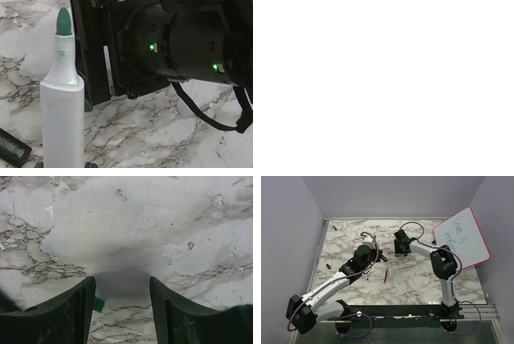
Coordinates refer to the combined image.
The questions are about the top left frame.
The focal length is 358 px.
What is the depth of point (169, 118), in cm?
42.8
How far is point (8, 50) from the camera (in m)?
0.394
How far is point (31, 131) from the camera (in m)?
0.370
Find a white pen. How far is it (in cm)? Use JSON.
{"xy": [62, 118], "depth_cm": 10.0}
